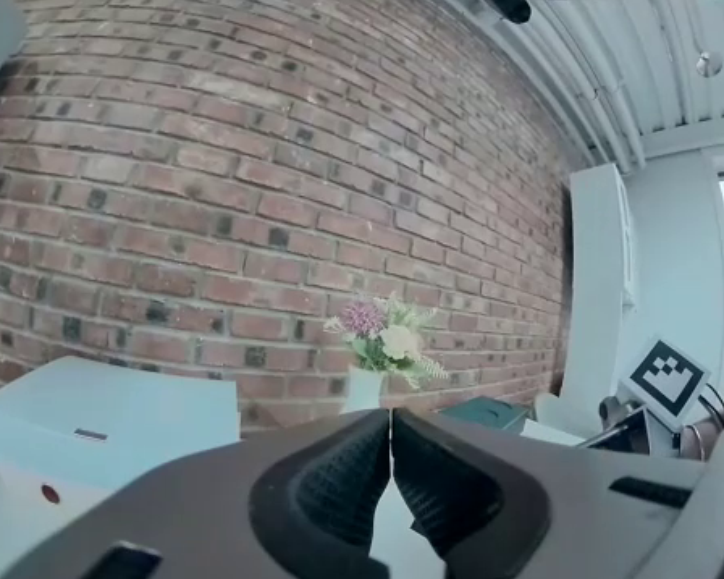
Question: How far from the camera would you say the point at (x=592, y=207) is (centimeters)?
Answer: 93.3 cm

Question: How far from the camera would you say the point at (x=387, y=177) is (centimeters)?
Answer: 59.3 cm

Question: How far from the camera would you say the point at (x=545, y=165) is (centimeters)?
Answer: 102.8 cm

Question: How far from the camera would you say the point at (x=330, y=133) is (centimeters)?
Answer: 52.6 cm

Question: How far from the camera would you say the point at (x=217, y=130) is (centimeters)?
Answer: 42.1 cm

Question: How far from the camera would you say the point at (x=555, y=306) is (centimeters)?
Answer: 103.2 cm

